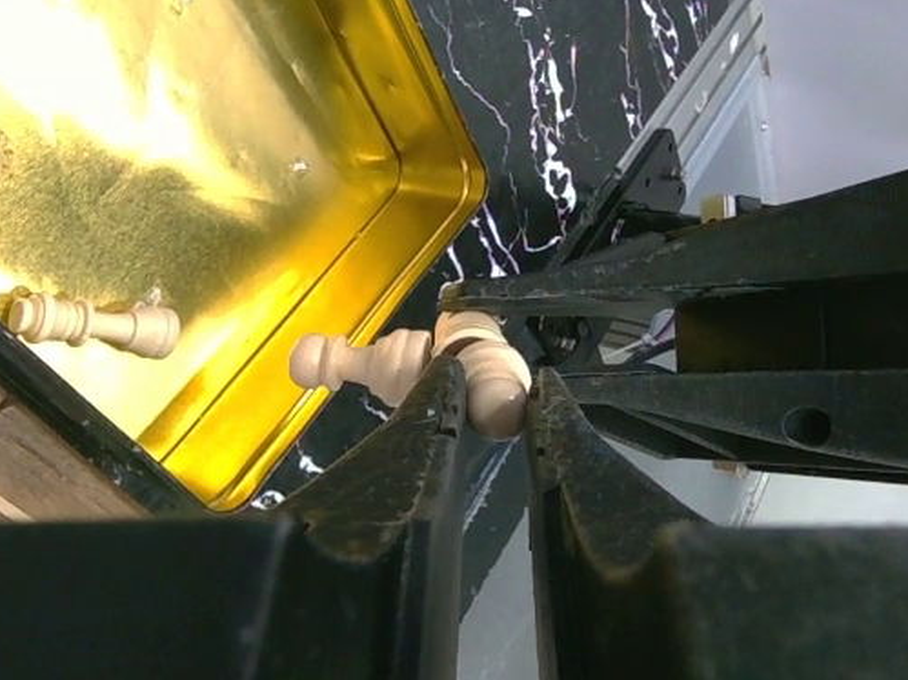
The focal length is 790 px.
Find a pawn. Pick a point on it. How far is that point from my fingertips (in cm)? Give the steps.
Where the fingertips would meet: pixel (495, 376), depth ≈ 14.9 cm
Pawn: pixel (48, 319), depth ≈ 22.5 cm
Ahead = object depth − fingertip depth = 22.5 − 14.9 = 7.6 cm
Right of the fingertips ≈ -13.0 cm
Down from the fingertips ≈ -0.7 cm
Distance = √(ahead² + right² + down²) = √(7.6² + (-13.0)² + (-0.7)²) = 15.1 cm
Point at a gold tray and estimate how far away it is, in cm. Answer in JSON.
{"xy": [122, 100], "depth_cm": 24.8}
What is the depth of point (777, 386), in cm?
16.7
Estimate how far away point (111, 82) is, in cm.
24.5
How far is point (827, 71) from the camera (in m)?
0.68
